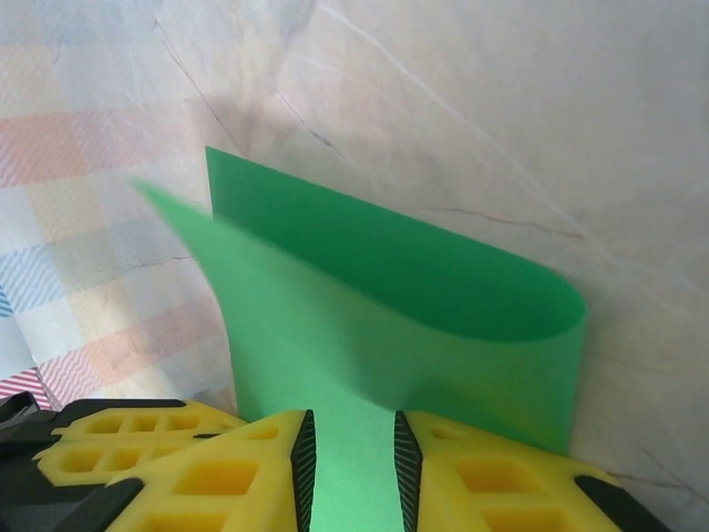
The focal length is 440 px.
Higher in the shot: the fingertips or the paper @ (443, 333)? the paper @ (443, 333)
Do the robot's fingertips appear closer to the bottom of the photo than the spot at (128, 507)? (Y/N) N
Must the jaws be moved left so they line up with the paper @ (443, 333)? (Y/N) N
